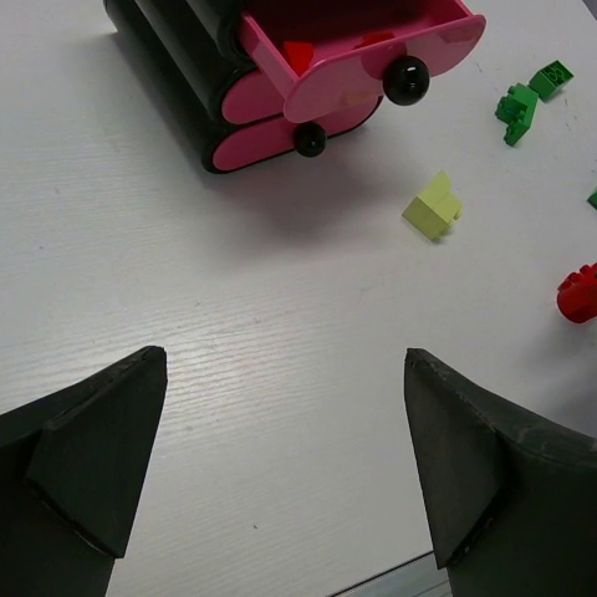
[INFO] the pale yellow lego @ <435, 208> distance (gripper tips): 0.342 m
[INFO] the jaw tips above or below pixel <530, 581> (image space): Above
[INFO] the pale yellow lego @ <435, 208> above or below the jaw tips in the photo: Above
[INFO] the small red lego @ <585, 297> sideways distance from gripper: Right 0.272 m
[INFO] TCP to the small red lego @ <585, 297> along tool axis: 0.213 m
